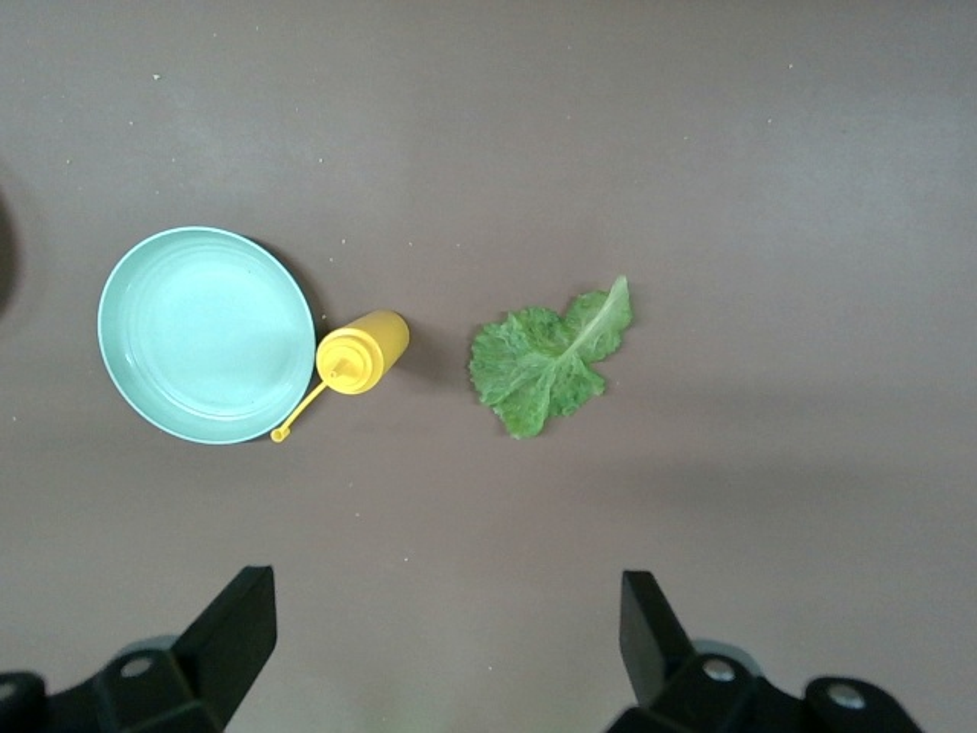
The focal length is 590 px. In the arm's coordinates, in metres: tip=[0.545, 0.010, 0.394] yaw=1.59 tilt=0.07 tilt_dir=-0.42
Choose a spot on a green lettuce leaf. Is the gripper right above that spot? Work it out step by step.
Green lettuce leaf: pixel (530, 373)
Where the gripper would land: (488, 359)
Error right in the picture ≈ 0.038 m
Error up in the picture ≈ -0.012 m
Picture right, in the arm's axes = (cos(yaw), sin(yaw)) = (cos(1.59), sin(1.59)) = (-0.019, 1.000)
Picture up, in the arm's axes = (-sin(yaw), cos(yaw)) = (-1.000, -0.019)
Move = error right × picture right + error up × picture up = 0.038 × (-0.019, 1.000) + (-0.012) × (-1.000, -0.019) = (0.011, 0.038) m
New position = tip + move = (0.545, 0.010) + (0.011, 0.038) = (0.556, 0.048) m
Length of the move = √(0.011² + 0.038²) = 0.040 m
Lined up (within 0.02 m)? 0.040 ≥ 0.02, so no
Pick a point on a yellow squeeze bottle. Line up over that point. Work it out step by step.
Yellow squeeze bottle: pixel (361, 350)
Where the gripper would land: (488, 359)
Error right in the picture ≈ -0.083 m
Error up in the picture ≈ 0.030 m
Picture right, in the arm's axes = (cos(yaw), sin(yaw)) = (cos(1.59), sin(1.59)) = (-0.019, 1.000)
Picture up, in the arm's axes = (-sin(yaw), cos(yaw)) = (-1.000, -0.019)
Move = error right × picture right + error up × picture up = -0.083 × (-0.019, 1.000) + 0.030 × (-1.000, -0.019) = (-0.028, -0.084) m
New position = tip + move = (0.545, 0.010) + (-0.028, -0.084) = (0.517, -0.074) m
Length of the move = √((-0.028)² + (-0.084)²) = 0.089 m
Lined up before the move (within 0.02 m)? 0.089 ≥ 0.02, so no
